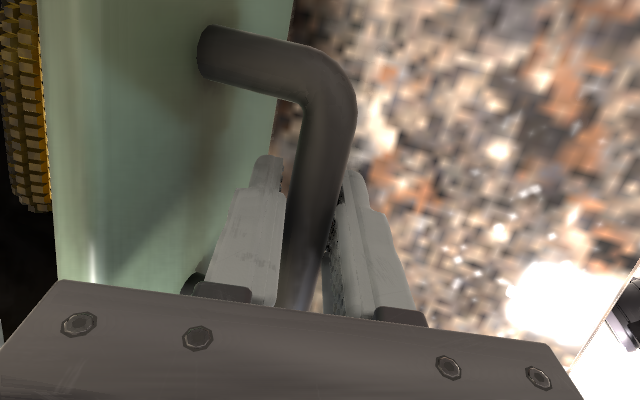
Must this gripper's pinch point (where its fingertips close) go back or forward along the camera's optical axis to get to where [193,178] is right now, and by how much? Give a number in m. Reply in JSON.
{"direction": "back", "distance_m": 0.019}

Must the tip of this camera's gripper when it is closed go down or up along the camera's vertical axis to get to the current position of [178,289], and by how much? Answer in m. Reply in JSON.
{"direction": "down", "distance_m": 0.041}

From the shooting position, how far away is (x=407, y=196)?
22.1 centimetres

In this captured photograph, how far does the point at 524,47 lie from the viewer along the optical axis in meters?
0.181

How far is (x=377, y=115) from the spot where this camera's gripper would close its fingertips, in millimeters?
84

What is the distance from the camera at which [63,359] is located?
50mm

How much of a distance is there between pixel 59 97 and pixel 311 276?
0.092 m

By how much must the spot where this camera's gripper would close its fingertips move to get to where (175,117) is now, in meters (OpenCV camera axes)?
(-0.039, -0.023, -0.039)

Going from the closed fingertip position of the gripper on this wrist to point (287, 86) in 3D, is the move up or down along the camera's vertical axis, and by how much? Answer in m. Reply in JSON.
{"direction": "up", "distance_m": 0.031}

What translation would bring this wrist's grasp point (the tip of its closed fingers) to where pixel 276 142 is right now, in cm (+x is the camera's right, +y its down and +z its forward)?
(-2.2, -3.4, 8.1)

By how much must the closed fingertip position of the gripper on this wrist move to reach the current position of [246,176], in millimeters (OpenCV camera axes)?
(-31, -8, 28)

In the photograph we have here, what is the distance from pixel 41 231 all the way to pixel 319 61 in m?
0.257

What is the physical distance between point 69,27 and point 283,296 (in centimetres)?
10.2

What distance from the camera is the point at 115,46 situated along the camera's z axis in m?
0.085

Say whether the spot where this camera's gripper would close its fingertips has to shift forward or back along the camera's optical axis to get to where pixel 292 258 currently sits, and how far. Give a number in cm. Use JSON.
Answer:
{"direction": "back", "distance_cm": 2.5}

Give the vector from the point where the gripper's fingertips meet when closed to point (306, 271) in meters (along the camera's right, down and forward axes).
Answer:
(0.001, 0.029, -0.022)

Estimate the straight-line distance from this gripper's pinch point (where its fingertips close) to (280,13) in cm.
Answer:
8.2

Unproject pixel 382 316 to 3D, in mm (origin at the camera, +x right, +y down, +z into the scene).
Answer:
(14, 26, 82)

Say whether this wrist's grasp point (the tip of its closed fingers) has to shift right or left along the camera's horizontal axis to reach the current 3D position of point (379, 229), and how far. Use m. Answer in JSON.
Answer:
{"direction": "right", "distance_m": 0.025}

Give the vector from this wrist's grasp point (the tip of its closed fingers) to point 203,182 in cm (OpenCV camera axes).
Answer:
(-4.0, -0.3, -1.1)
